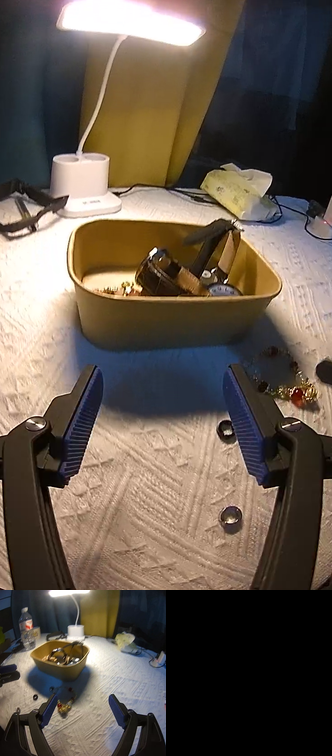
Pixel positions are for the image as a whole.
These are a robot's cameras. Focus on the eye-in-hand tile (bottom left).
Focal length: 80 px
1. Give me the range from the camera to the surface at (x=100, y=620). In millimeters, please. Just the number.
363
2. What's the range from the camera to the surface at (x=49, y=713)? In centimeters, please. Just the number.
8.1
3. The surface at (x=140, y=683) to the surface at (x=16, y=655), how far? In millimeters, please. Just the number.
536
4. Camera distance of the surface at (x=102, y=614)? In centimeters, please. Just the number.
32.8
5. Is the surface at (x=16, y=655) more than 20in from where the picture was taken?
No.
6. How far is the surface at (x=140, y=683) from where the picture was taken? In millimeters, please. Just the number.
190
